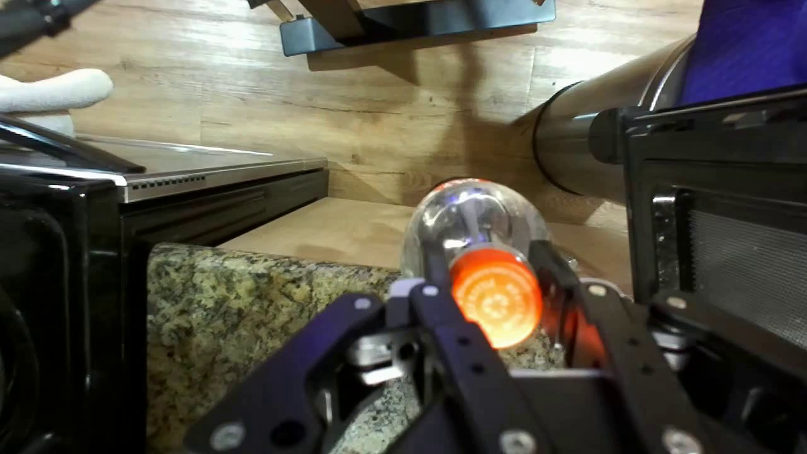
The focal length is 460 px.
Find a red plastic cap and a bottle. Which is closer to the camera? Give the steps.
Red plastic cap: at (497, 294), depth ≈ 14.7 cm
Bottle: at (475, 221), depth ≈ 18.1 cm
Compare the depths: 14.7 < 18.1
Closer: red plastic cap
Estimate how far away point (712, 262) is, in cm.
30.0
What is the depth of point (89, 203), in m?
0.378
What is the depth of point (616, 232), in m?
1.222
